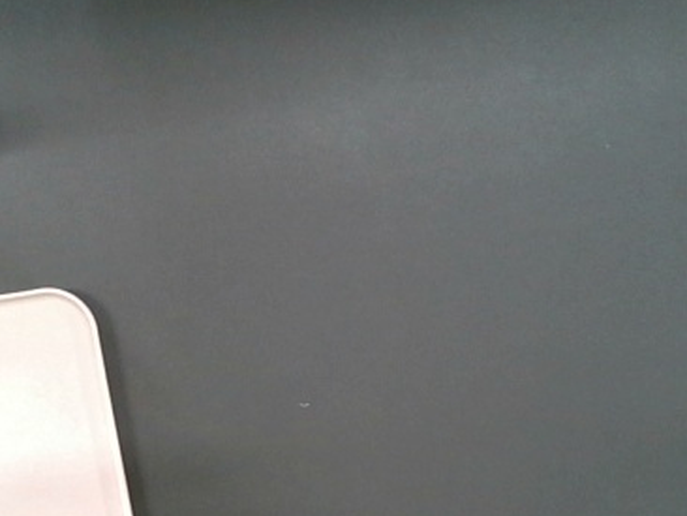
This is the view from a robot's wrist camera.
**Question:** At what distance from the camera does pixel (592, 231) appear? A rough figure will do.
**Answer:** 21 in

**Question:** At what distance from the camera does pixel (487, 190) appear? A rough figure will do.
**Answer:** 21 in

**Question:** At what distance from the camera does pixel (102, 167) appear? A rough figure will do.
**Answer:** 20 in

**Question:** At what distance from the camera does pixel (29, 209) appear? A rough figure will do.
**Answer:** 20 in

